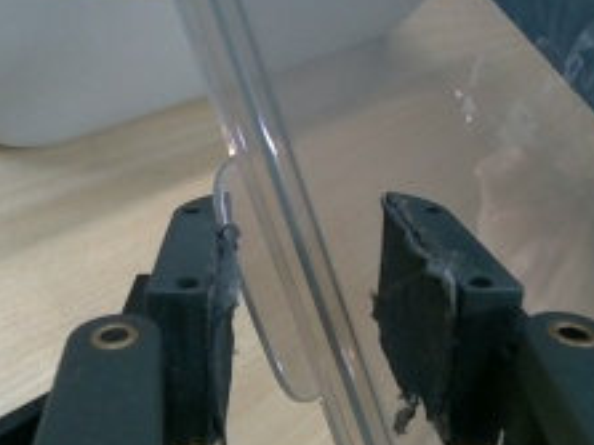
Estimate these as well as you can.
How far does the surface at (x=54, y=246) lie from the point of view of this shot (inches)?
about 7in
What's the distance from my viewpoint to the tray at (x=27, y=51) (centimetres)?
about 15cm
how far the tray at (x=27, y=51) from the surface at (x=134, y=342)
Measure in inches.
about 4in
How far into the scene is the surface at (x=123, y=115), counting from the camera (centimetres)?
about 21cm
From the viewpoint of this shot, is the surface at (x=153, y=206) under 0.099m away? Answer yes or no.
no
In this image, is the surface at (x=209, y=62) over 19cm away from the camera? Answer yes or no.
no
